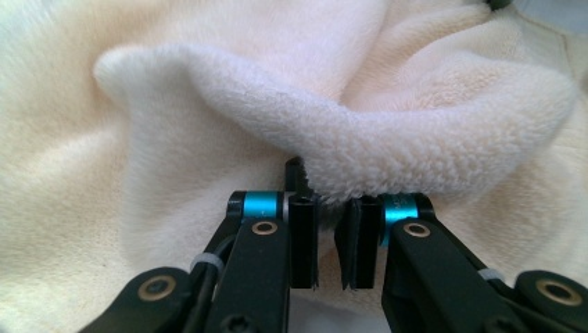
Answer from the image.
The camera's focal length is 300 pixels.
The distance between the camera and the point at <119, 314> comes out to 5.1 centimetres.
Subtracting the depth of the point at <316, 229> from that of the point at <38, 200> gives 5.0 centimetres.
The range from the camera to the point at <407, 196> is 8.9 centimetres.
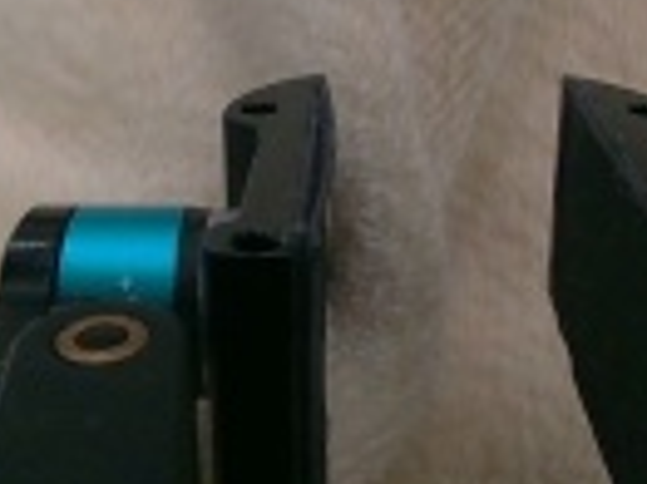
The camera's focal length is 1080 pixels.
The distance between the camera and the point at <614, 140> comes out to 9.4 centimetres.
Subtracting the depth of the point at <116, 437> from that of the point at <575, 51> gives 9.2 centimetres.
The range from the camera to the point at <363, 37> is 12.3 centimetres.
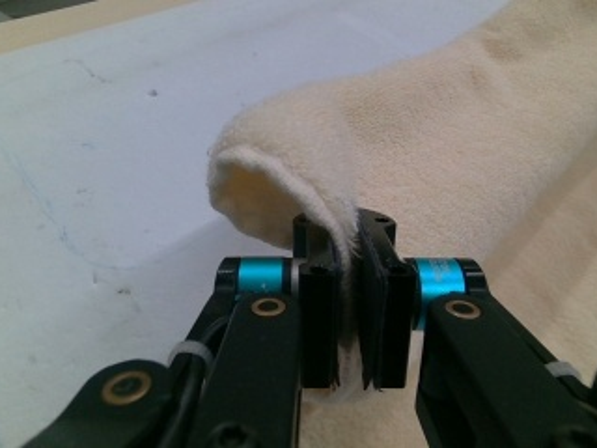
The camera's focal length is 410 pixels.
The distance between the camera and the point at <43, 30> comes out to 29.6 centimetres.
The range from the camera to the point at <353, 223> is 10.3 centimetres.
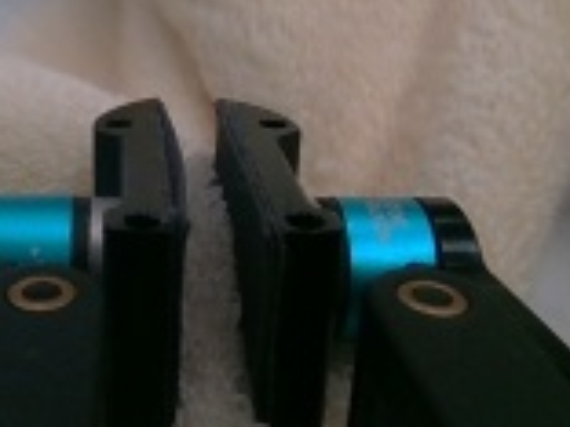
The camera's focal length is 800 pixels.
The distance between the camera and the point at <122, 417> comes out to 8.6 centimetres.
The range from the camera to the point at <370, 348> is 7.6 centimetres.
